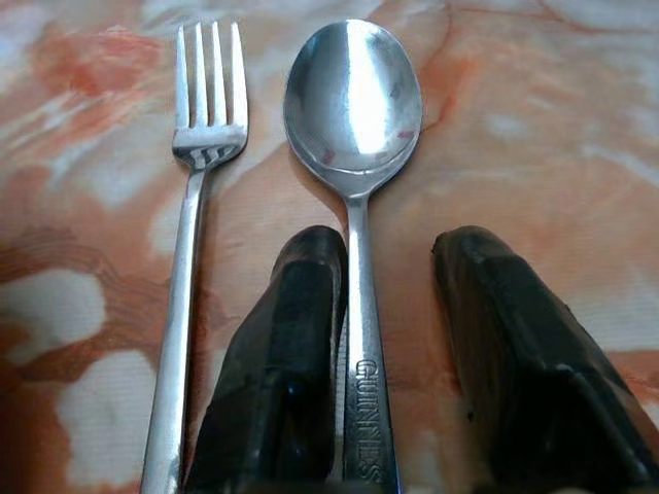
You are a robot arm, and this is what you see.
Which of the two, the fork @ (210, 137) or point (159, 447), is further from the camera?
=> the fork @ (210, 137)
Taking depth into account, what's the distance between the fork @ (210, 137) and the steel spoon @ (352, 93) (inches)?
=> 2 inches
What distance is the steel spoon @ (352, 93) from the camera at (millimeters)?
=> 120 millimeters
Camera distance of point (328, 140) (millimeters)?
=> 118 millimeters
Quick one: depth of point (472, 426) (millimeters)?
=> 85 millimeters
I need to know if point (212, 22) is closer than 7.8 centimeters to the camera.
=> no
